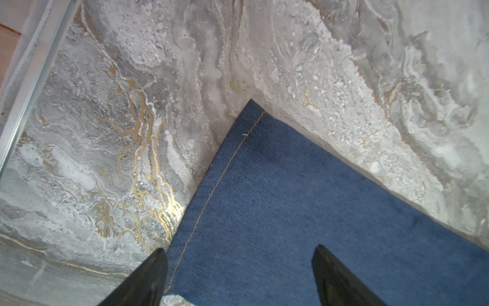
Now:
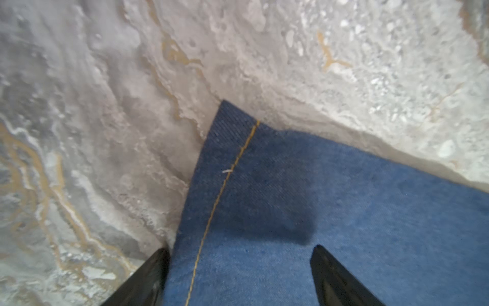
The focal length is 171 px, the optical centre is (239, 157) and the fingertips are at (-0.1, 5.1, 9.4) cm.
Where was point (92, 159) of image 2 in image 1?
[178, 126]
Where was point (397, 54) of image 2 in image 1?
[342, 107]
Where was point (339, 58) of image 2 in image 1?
[313, 103]
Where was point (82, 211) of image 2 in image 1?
[161, 155]
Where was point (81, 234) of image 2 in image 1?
[154, 171]
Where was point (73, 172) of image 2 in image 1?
[166, 131]
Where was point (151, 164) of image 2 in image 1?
[207, 136]
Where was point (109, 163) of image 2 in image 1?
[186, 131]
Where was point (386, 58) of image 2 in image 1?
[336, 108]
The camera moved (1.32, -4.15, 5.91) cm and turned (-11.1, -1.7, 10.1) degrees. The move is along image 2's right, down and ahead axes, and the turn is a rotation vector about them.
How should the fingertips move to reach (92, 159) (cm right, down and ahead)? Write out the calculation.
Same point in image 1: (178, 126)
Lens distortion: small
Without the rotation = (178, 126) rotated by (11.1, 1.7, -10.1) degrees = (173, 102)
Parallax in x = 173 - 92 = 81 px
Pixels from centre = 173 - 239 = -66 px
Depth = (focal length · move right - pixels from centre · move ahead) / parallax = (171 · 1.32 - (-66) · 5.91) / 81 = (225.72 - (-390.06)) / 81 = 615.78 / 81 = 7.6 cm
Right of the camera = (x - centre x) · depth / focal length = (92 - 239) · 7.6 / 171 = -6.5 cm
Down from the camera = (y - centre y) · depth / focal length = (159 - 157) · 7.6 / 171 = 0.1 cm
From the fingertips = (right, down, depth) - fingertips = (-6.5, 0.1, 7.6) - (-0.1, 5.1, 9.4) = (-6.4, -5.0, -1.8) cm
Between the fingers? no
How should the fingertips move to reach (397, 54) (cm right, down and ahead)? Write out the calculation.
Same point in image 1: (342, 107)
Lens distortion: small
Without the rotation = (342, 107) rotated by (11.1, 1.7, -10.1) degrees = (344, 47)
Parallax in x = 344 - 397 = -53 px
Pixels from centre = 344 - 239 = 105 px
Depth = (focal length · move right - pixels from centre · move ahead) / parallax = (171 · 1.32 - 105 · 5.91) / (-53) = (225.72 - 620.55) / (-53) = -394.83 / (-53) = 7.4 cm
Right of the camera ≈ 6.9 cm
Down from the camera ≈ -4.2 cm
From the fingertips = (right, down, depth) - fingertips = (6.9, -4.2, 7.4) - (-0.1, 5.1, 9.4) = (7.0, -9.3, -2.0) cm
Between the fingers? no
